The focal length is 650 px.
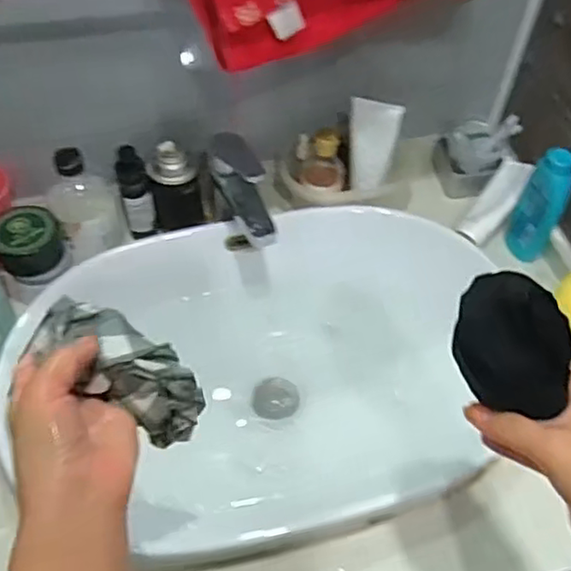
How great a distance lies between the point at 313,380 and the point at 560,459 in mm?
476

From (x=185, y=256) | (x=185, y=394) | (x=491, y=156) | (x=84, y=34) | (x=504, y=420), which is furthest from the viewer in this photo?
(x=491, y=156)

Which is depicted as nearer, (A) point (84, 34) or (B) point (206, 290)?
(A) point (84, 34)

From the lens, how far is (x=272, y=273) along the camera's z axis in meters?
0.840

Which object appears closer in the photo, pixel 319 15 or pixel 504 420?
pixel 504 420

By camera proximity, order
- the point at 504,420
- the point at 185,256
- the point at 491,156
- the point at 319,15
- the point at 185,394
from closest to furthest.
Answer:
1. the point at 504,420
2. the point at 185,394
3. the point at 319,15
4. the point at 185,256
5. the point at 491,156

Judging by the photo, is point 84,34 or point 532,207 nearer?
point 84,34

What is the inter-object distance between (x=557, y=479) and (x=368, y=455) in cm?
37.9

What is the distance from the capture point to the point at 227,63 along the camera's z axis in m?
0.617

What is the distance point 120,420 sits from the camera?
0.400 metres

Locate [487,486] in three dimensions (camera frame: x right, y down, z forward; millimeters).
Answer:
(213, 212, 670)

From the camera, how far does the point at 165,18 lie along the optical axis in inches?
28.68

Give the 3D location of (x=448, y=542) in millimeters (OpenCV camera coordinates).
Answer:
(162, 254, 632)

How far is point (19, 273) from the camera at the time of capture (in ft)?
2.524

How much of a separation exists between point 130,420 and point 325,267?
1.559 ft

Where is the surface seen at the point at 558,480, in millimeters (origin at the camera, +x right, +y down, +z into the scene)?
(158, 113, 367)

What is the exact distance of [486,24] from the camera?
84.3cm

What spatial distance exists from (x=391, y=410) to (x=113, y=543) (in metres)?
0.475

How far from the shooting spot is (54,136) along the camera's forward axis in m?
0.797

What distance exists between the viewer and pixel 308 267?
844 mm

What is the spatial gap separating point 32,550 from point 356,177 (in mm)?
645

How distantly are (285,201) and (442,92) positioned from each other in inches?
10.73

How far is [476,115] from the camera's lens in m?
0.943
